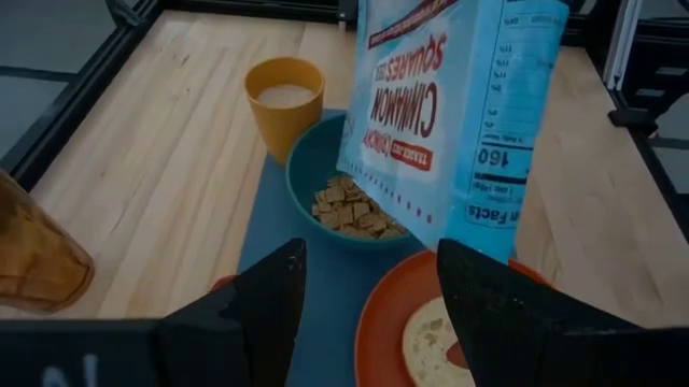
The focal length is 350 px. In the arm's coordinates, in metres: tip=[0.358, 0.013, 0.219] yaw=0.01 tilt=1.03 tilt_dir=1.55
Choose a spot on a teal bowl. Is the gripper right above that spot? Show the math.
Teal bowl: pixel (307, 176)
Where the gripper would land: below the picture
Error right in the picture ≈ -0.045 m
Error up in the picture ≈ 0.187 m
Picture right, in the arm's axes = (cos(yaw), sin(yaw)) = (cos(0.01), sin(0.01)) = (1.000, 0.010)
Picture up, in the arm's axes = (-sin(yaw), cos(yaw)) = (-0.010, 1.000)
Move = error right * picture right + error up * picture up = -0.045 * (1.000, 0.010) + 0.187 * (-0.010, 1.000) = (-0.047, 0.187) m
Goal = tip + move = (0.358, 0.013) + (-0.047, 0.187) = (0.311, 0.200) m
Distance to move = sqrt((-0.047)^2 + 0.187^2) = 0.193 m
Lined up (within 0.02 m)? 0.193 >= 0.02, so no
